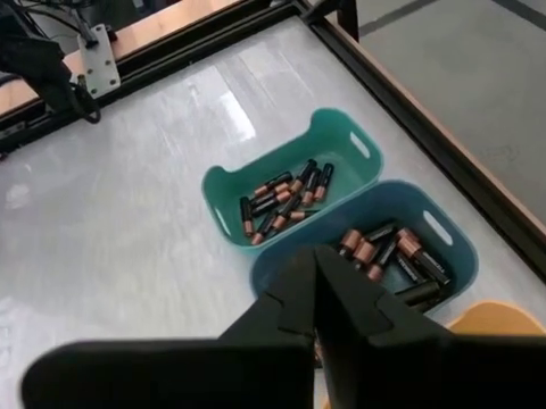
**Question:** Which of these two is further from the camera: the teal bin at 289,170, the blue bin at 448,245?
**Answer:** teal bin

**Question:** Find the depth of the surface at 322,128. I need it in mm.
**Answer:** 372

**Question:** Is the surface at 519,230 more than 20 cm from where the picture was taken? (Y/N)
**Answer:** Y

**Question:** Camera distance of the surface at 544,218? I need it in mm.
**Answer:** 1108

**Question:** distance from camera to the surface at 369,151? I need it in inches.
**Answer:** 13

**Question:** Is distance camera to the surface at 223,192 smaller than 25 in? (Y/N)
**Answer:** Y

